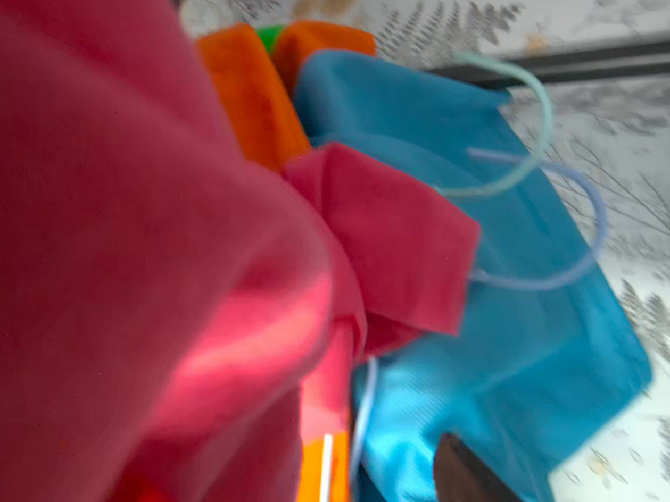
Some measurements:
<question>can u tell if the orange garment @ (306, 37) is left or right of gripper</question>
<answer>Looks like right.</answer>
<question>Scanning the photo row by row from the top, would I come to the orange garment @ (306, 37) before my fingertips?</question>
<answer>Yes.</answer>
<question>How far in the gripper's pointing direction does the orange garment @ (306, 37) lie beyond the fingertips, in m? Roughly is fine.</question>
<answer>Approximately 0.22 m.</answer>
